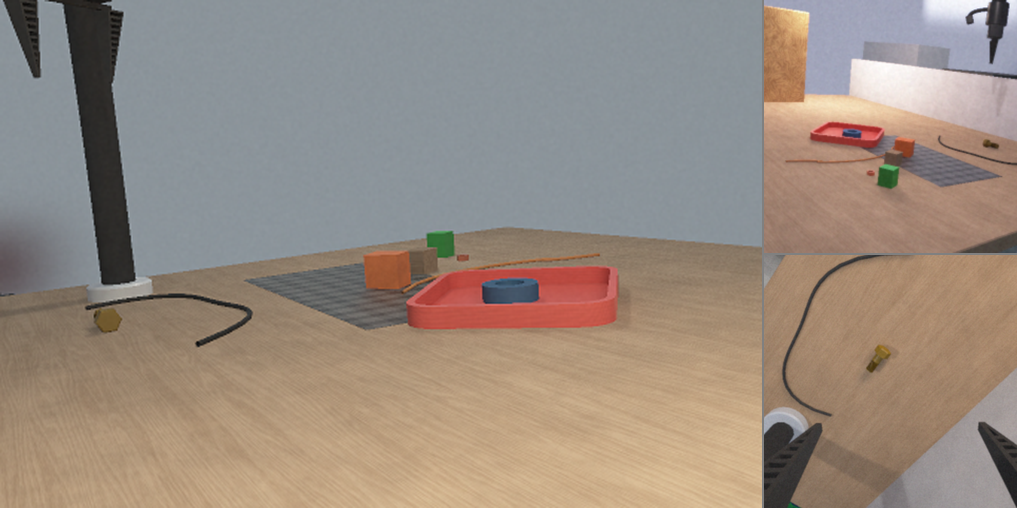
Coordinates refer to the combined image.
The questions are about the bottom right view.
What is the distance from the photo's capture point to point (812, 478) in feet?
1.747

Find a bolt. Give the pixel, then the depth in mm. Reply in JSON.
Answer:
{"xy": [878, 357], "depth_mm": 391}

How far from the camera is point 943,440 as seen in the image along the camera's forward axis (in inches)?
18.39

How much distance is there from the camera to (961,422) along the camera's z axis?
45.1cm

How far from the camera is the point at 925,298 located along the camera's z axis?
36.7 cm

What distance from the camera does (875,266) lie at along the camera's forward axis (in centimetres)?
35.0

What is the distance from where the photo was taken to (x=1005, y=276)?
349 mm

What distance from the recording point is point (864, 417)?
46.3 cm
